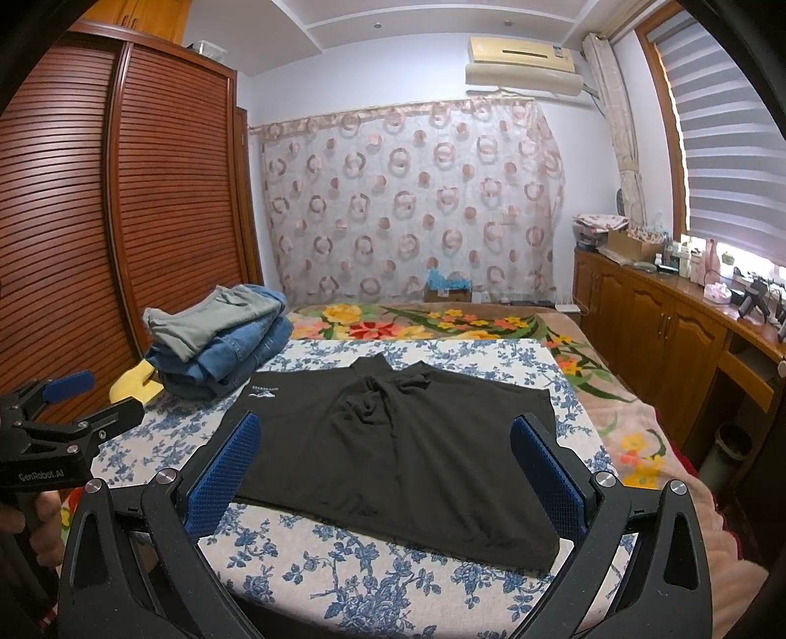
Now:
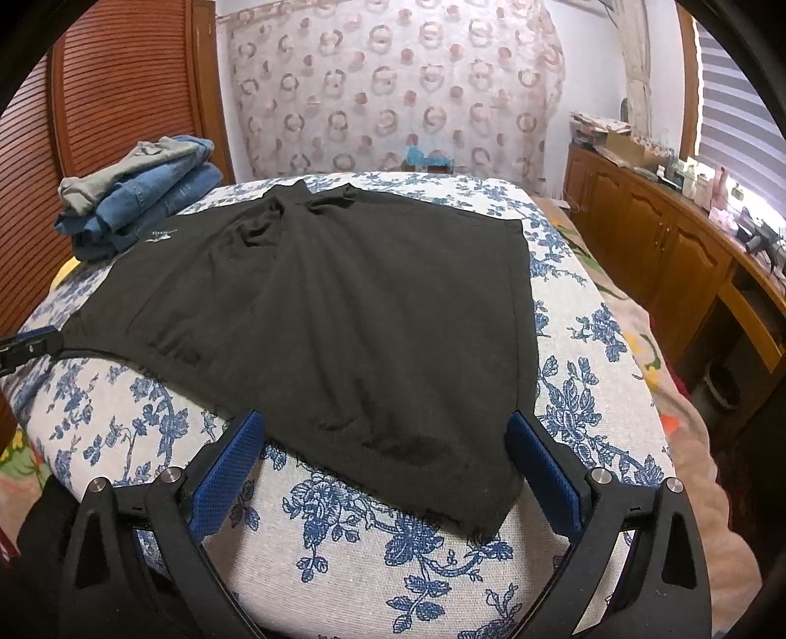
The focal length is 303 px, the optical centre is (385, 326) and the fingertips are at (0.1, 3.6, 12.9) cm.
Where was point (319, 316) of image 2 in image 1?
[445, 482]
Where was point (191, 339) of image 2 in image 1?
[364, 500]
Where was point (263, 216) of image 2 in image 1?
[367, 396]
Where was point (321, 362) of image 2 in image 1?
[454, 508]
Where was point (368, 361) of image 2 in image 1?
[479, 504]
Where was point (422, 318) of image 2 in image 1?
[500, 477]
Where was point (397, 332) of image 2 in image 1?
[489, 487]
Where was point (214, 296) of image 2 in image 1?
[365, 467]
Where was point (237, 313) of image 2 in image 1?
[388, 481]
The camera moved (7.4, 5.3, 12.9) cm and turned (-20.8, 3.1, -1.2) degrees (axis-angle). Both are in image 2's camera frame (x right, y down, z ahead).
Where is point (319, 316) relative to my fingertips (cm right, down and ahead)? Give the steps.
Match in image 1: (445, 482)
Lens distortion: too large to triangulate
Estimated depth ≈ 15.5 cm
Right of the camera = (x - centre x) · depth / focal length = (319 - 385) · 15.5 / 303 = -3.4 cm
Down from the camera = (y - centre y) · depth / focal length = (316 - 326) · 15.5 / 303 = -0.5 cm
Offset = (right, down, depth) - fingertips = (-3.4, -0.5, 15.5) - (0.1, 3.6, 12.9) = (-3.5, -4.1, 2.6) cm
Is that point where the fingertips would close? no
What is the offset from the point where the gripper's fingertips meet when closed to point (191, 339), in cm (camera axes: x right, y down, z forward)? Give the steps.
Match in image 1: (364, 500)
Lens distortion: too large to triangulate
Estimated depth ≈ 14.7 cm
Right of the camera ≈ -11.0 cm
Down from the camera ≈ 0.8 cm
Offset = (right, down, depth) - fingertips = (-11.0, 0.8, 14.7) - (0.1, 3.6, 12.9) = (-11.1, -2.8, 1.8) cm
Is that point where the fingertips would close? no
